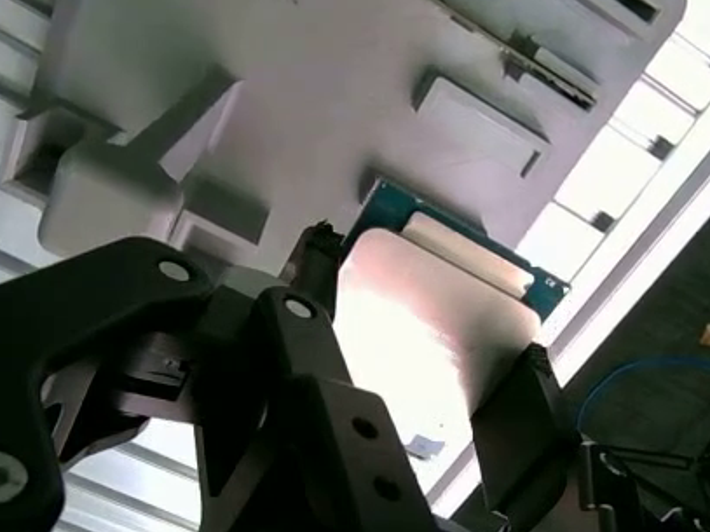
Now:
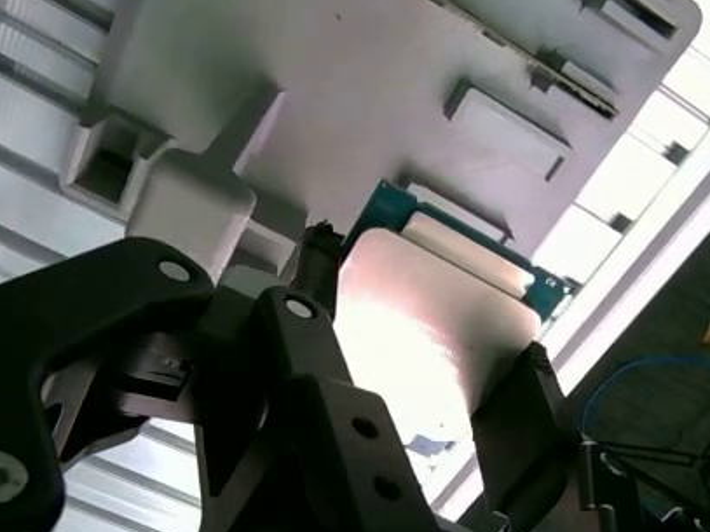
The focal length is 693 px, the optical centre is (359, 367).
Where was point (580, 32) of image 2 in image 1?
[556, 16]
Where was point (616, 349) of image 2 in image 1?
[611, 351]
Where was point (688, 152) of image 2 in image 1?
[673, 147]
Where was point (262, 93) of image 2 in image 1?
[212, 83]
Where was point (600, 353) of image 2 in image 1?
[583, 359]
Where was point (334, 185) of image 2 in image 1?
[298, 182]
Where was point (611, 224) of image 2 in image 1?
[592, 222]
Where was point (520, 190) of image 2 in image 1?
[494, 187]
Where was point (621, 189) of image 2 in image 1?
[604, 185]
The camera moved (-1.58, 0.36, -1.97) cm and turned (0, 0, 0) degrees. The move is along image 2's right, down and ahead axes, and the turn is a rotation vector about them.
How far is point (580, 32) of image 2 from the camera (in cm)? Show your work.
In image 1: (556, 16)
Lens distortion: small
With the camera's turn undone = (556, 16) rotated by (0, 0, 0) degrees = (556, 16)
Disparity in x = 556 - 580 = -24 px
Pixels from centre = 556 - 359 = 197 px
Depth = (focal length × move right - pixels from centre × move ahead) / disparity = (693 × (-1.58) - 197 × (-1.97)) / (-24) = (-1094.94 - (-388.09)) / (-24) = -706.85 / (-24) = 29.5 cm
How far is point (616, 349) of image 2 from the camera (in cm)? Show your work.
In image 1: (611, 351)
Lens distortion: small
With the camera's turn undone = (611, 351) rotated by (0, 0, 0) degrees = (611, 351)
Disparity in x = 611 - 616 = -5 px, too small to triangulate
Depth ≈ 130.9 cm
